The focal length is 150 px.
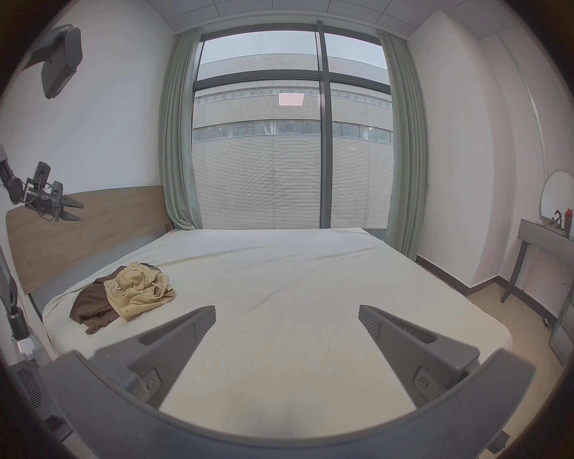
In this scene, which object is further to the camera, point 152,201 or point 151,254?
point 152,201

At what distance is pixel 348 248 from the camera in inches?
38.20

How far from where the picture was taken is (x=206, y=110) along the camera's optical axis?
1.268m

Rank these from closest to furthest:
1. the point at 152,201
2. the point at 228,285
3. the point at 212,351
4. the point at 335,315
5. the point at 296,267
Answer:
1. the point at 212,351
2. the point at 335,315
3. the point at 228,285
4. the point at 296,267
5. the point at 152,201

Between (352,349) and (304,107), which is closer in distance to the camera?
(352,349)

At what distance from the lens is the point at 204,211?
1.535 metres

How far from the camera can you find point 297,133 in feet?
4.608

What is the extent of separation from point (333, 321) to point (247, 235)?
39.64 inches

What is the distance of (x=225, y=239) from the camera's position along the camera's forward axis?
45.93 inches

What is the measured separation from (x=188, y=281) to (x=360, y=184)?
1.602m

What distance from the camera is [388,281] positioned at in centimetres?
60.3

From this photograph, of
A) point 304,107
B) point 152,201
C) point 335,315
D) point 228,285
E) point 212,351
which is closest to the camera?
point 212,351

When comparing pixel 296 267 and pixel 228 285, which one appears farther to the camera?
pixel 296 267

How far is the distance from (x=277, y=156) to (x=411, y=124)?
144.8cm

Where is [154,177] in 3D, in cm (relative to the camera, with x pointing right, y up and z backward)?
(-131.5, 52.5, -120.1)

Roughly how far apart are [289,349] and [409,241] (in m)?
1.731

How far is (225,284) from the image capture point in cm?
60.9

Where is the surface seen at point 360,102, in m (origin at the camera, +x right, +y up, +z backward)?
(0.764, 1.334, -1.240)

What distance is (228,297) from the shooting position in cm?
53.7

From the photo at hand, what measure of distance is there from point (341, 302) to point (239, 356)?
0.372m

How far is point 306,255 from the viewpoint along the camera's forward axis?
90.0 cm

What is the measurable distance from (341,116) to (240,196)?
1.306 meters

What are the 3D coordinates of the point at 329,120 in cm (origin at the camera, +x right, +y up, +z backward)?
(40.0, 104.2, -126.2)
